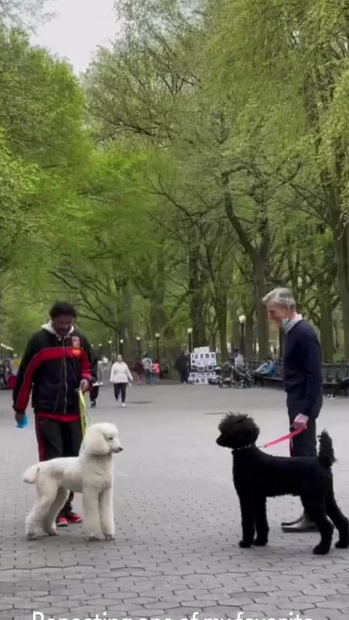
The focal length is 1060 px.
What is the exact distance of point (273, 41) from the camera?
25.5 metres

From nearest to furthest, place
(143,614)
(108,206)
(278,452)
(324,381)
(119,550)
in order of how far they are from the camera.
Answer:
(143,614) → (119,550) → (278,452) → (324,381) → (108,206)

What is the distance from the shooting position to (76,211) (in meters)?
36.0

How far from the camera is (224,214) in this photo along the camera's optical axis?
38.7 meters

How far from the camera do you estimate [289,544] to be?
25.1 ft

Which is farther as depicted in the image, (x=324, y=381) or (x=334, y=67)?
(x=324, y=381)

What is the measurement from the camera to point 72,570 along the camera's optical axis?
684 centimetres

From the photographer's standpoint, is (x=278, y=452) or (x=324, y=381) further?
(x=324, y=381)

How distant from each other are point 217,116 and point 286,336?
28.3m

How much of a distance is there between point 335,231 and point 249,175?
3.61m

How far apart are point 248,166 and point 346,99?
11.4 metres

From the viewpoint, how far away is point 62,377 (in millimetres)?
8546

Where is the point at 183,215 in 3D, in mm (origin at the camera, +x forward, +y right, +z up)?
(45147, 379, 4004)

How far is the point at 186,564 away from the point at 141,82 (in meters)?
38.1

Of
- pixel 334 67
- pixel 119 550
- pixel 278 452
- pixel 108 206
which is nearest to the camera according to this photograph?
pixel 119 550

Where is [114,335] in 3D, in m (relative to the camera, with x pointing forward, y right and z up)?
(74.73, -4.23, -1.81)

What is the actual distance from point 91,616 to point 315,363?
300cm

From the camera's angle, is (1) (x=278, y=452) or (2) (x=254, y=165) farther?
(2) (x=254, y=165)

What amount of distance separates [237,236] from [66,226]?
946 centimetres

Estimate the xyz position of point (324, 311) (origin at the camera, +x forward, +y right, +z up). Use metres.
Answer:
(41.61, 5.91, -0.05)

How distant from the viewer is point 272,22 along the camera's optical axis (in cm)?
2506

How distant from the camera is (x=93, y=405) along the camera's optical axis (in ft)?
93.5

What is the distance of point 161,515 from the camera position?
9.25 metres
